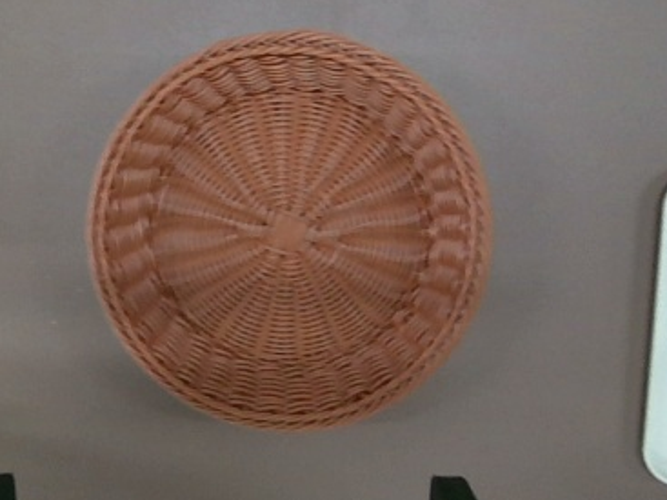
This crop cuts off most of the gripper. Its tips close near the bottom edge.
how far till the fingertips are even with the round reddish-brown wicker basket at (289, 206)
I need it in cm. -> approximately 40.0 cm
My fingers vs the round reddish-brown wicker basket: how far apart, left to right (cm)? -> 2.1 cm to the right
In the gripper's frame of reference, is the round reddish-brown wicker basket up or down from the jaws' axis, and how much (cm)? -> 2.9 cm up
